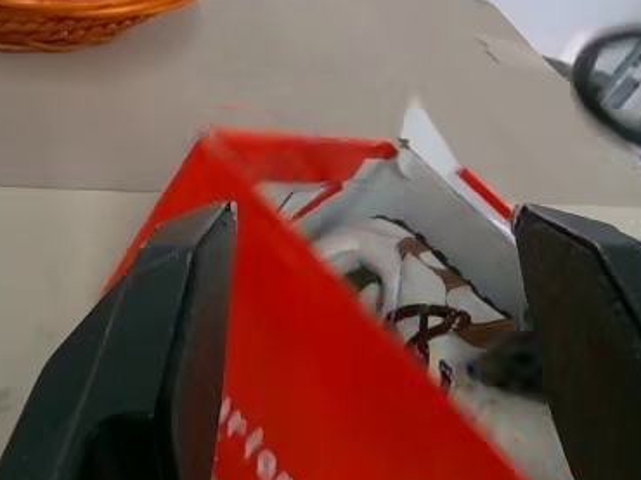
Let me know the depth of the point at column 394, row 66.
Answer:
0.603 m
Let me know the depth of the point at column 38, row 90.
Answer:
0.365 m
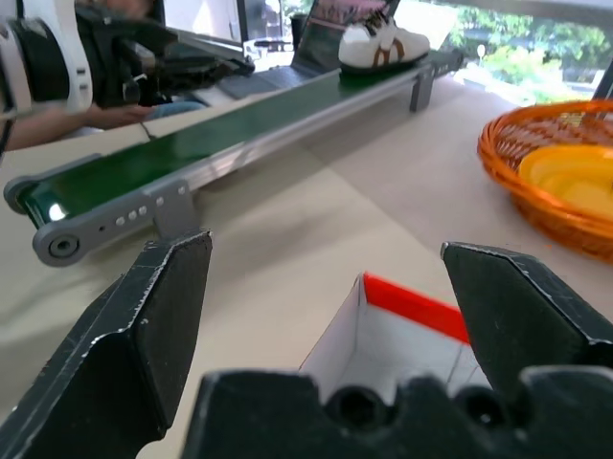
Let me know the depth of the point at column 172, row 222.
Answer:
0.346 m
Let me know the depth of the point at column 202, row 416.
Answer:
0.044 m
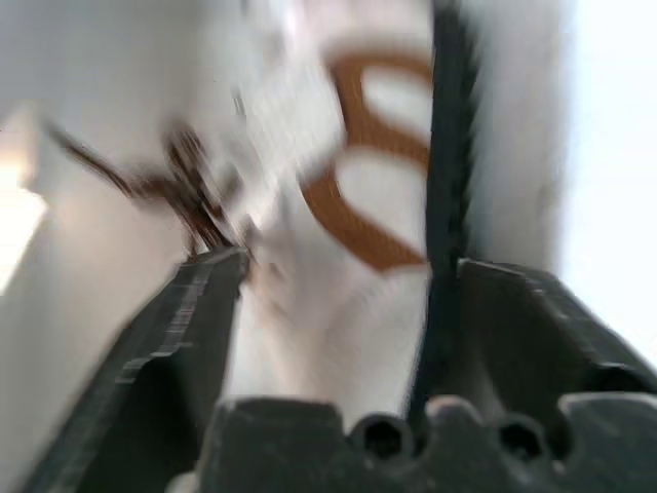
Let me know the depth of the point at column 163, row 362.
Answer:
0.060 m
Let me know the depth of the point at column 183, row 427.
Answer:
0.066 m
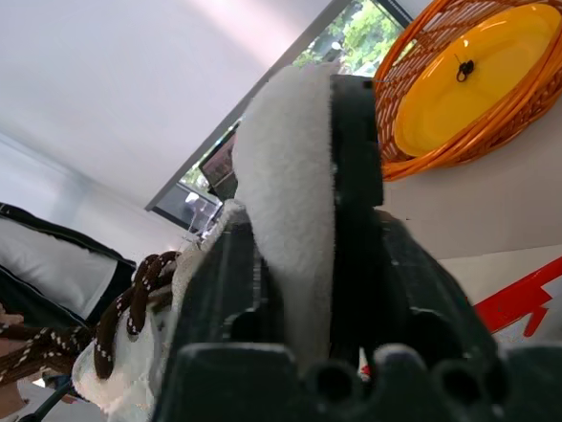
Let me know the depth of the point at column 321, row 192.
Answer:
0.066 m
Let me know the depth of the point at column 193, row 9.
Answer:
0.779 m
